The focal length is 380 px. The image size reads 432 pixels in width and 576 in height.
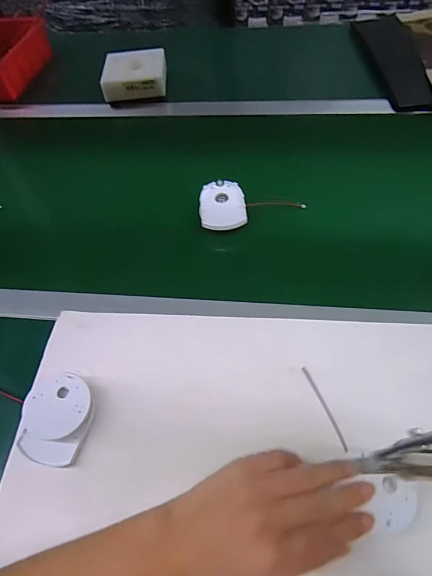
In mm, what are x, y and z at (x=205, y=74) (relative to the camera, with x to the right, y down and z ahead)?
(-51, -1043, 1838)

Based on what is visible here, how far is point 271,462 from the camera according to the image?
301mm

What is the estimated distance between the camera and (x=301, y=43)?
1.860 m

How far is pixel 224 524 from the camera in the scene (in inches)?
10.75

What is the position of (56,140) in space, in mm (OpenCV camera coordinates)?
(-383, -354, 900)

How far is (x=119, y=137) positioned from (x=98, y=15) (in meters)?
1.245

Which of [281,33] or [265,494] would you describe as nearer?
[265,494]

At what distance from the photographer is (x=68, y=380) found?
37.6 cm

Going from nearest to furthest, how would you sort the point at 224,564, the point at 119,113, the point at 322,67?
the point at 224,564, the point at 119,113, the point at 322,67

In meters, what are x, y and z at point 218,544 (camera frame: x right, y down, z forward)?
(0.002, 0.186, 0.272)

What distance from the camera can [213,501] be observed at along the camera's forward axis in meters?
0.285

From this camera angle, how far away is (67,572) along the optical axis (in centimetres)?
28.3

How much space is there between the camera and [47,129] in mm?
884

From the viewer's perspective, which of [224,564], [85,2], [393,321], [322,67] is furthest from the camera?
[322,67]

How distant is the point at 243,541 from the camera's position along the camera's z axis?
263 millimetres

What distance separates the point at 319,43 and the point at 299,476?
212.6cm

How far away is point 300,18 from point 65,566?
217.7 cm

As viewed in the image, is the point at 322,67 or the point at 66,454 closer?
the point at 66,454

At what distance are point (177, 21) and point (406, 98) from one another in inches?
58.46

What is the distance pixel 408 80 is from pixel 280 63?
1.439 m

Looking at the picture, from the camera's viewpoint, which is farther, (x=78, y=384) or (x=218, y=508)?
(x=78, y=384)

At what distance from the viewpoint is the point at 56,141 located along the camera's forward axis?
0.902 metres

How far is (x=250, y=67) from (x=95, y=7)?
0.773 metres
